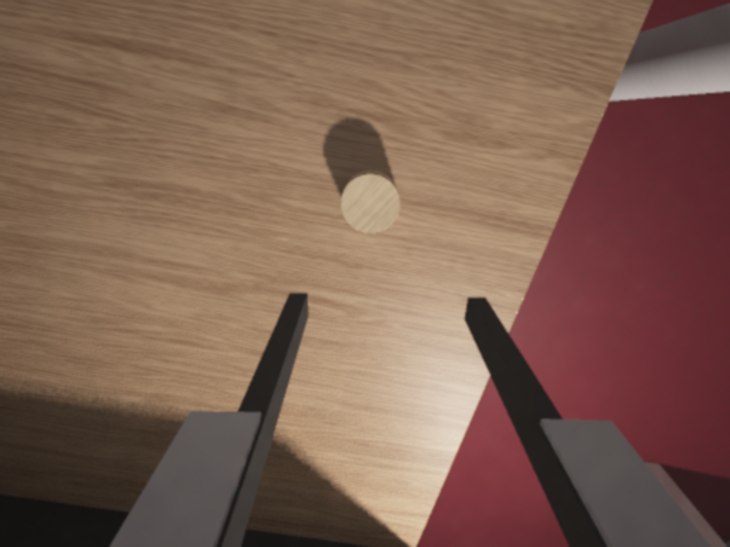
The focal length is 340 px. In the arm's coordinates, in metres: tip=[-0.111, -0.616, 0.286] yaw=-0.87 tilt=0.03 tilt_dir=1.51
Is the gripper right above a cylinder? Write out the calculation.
Cylinder: pixel (369, 201)
Where the gripper would land: (380, 201)
Offset right in the picture ≈ -0.010 m
Offset up in the picture ≈ -0.001 m
Picture right, in the arm's axes = (cos(yaw), sin(yaw)) = (cos(-0.87), sin(-0.87)) = (0.645, -0.764)
Picture up, in the arm's axes = (-sin(yaw), cos(yaw)) = (0.764, 0.645)
Move = offset right × picture right + offset up × picture up = -0.010 × (0.645, -0.764) + (-0.001) × (0.764, 0.645) = (-0.007, 0.007) m
New position = tip + move = (-0.111, -0.616) + (-0.007, 0.007) = (-0.118, -0.609) m
Distance to move = √((-0.007)² + 0.007²) = 0.010 m
Lined up (within 0.02 m)? 0.010 < 0.02, so yes
